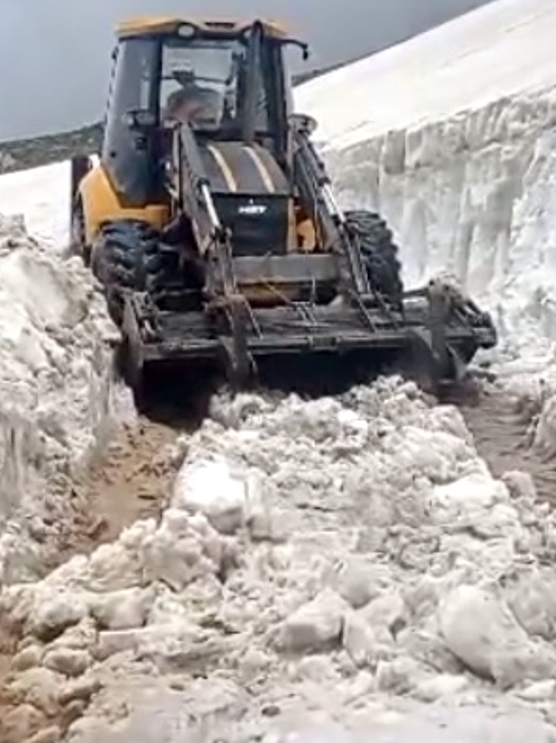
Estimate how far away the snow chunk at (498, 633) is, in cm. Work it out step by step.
Edges: (455, 588), (542, 676)
True size ≈ 28.8 cm
Size in the image = √((542 − 455)² + (676 − 588)²) = 124 px
Focal length ≈ 1520 px
Depth = focal length × true size ÷ size in the image = 1520 × 28.8 ÷ 124 = 353.0 cm
